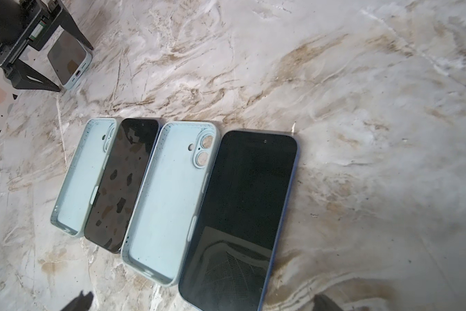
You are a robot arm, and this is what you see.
- Is the black phone at (112, 208) positioned less than 30 cm from the arm's fingertips?
= Yes.
- Do we move right or left to line up with the phone case at (162, 221)?
= left
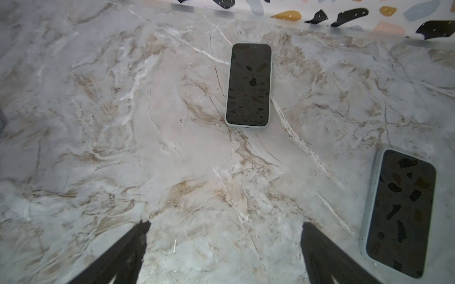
- Is the phone case at (231, 125) positioned less than 8 cm from the arm's fingertips?
= No.
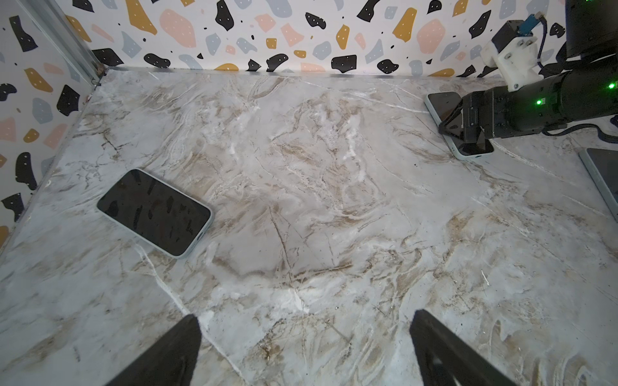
- Is the phone at (151, 208) positioned less than 13 cm from the arm's fingertips?
= No.
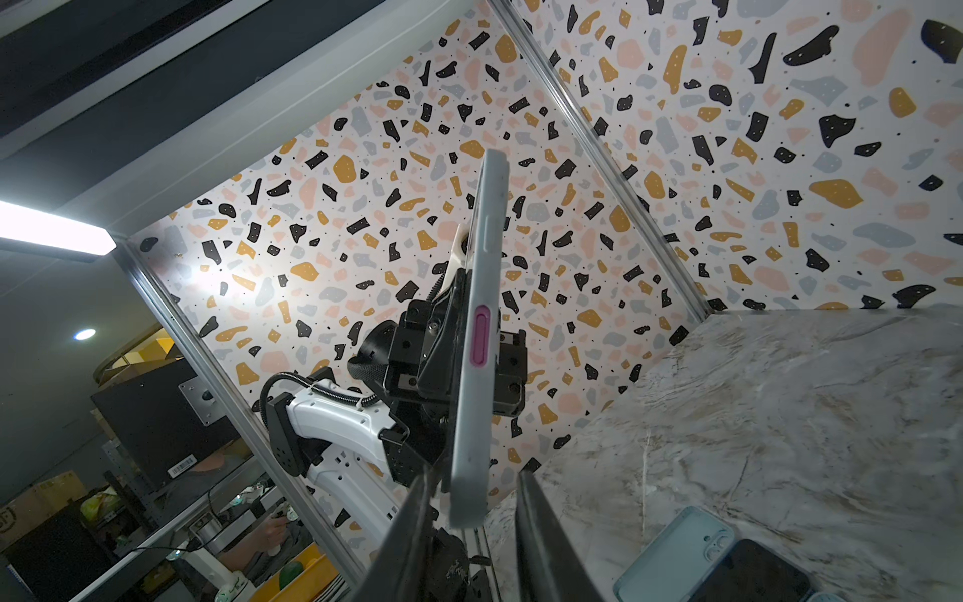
- Is the black phone positioned less than 32 cm from the arm's fingertips?
= No.
